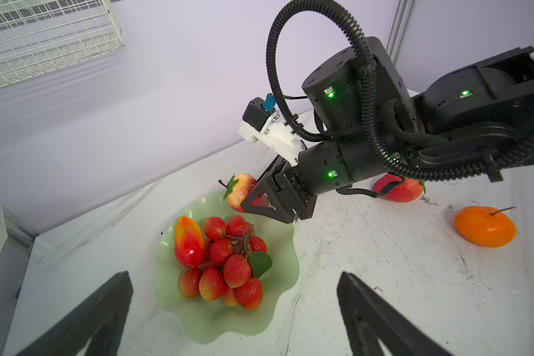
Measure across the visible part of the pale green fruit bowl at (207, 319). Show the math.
True size ≈ 20.7 cm
Opposite edges: (159, 243), (277, 299)
Size in the image = √((277 − 159)² + (299 − 243)²) = 131 px
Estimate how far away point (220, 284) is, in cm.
29.5
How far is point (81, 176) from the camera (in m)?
0.505
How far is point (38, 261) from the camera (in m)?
0.443
